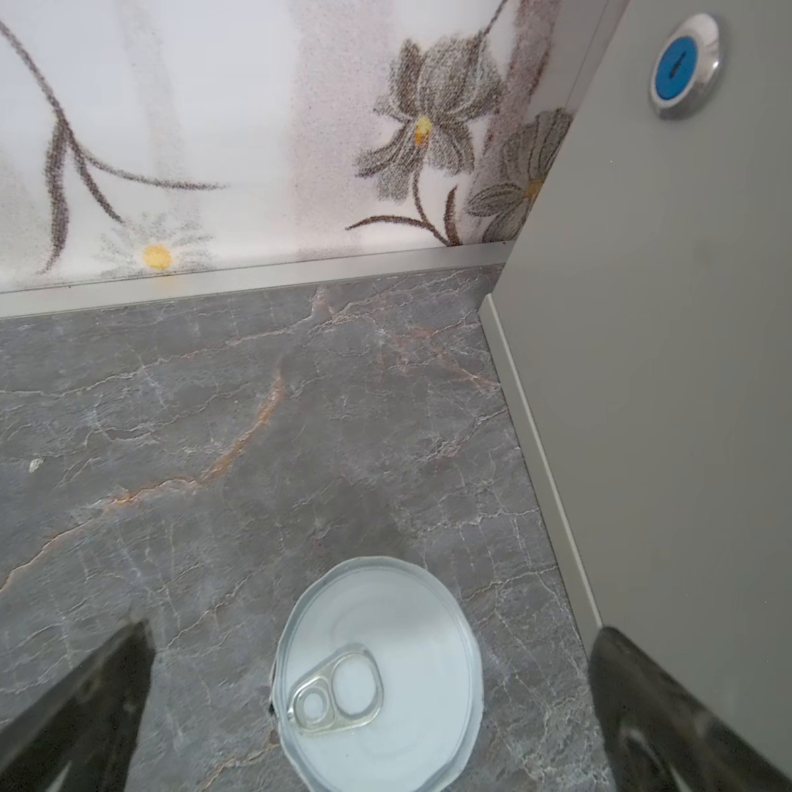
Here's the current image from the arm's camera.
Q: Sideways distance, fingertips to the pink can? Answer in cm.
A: 0.6 cm right, approximately.
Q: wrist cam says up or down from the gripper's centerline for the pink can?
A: Shift down.
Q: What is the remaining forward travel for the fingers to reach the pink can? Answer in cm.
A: About 3.7 cm along the axis.
